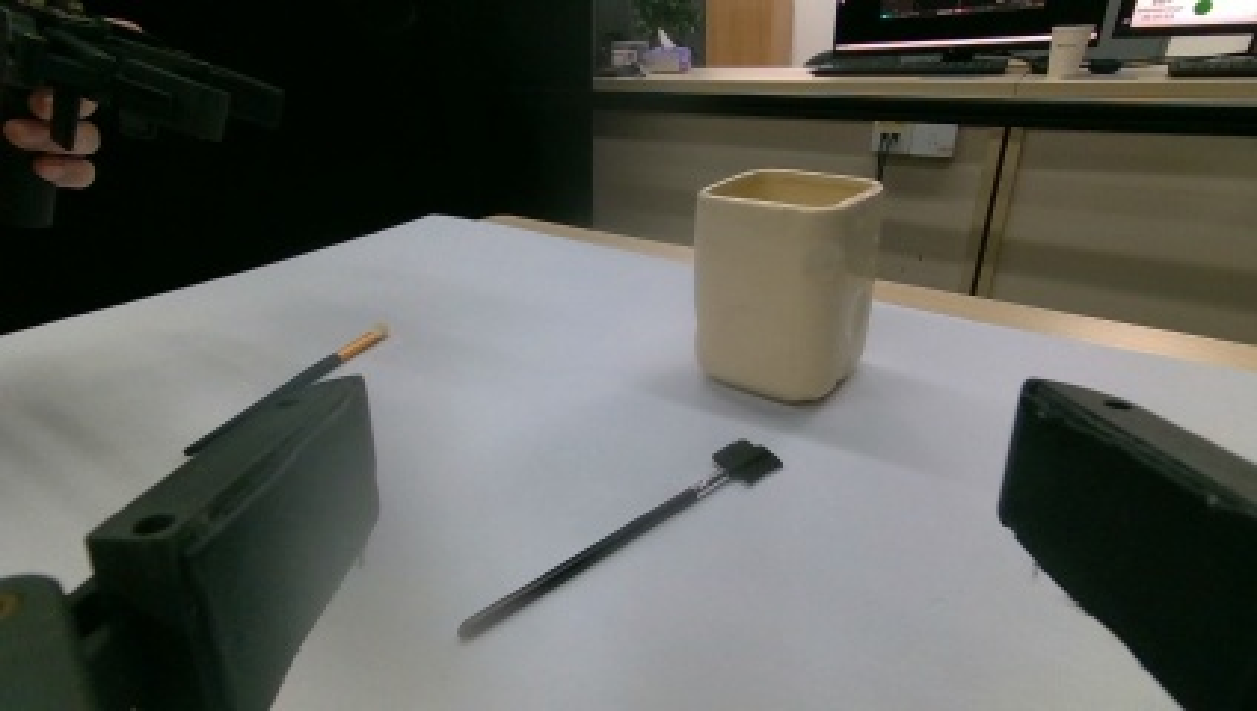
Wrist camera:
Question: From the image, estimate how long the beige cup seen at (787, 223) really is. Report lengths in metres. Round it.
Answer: 0.14 metres, roughly.

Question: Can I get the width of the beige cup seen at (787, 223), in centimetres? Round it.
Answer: 9 centimetres wide.

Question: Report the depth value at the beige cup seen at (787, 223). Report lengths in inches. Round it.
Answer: It's roughly 12 inches from the lens.

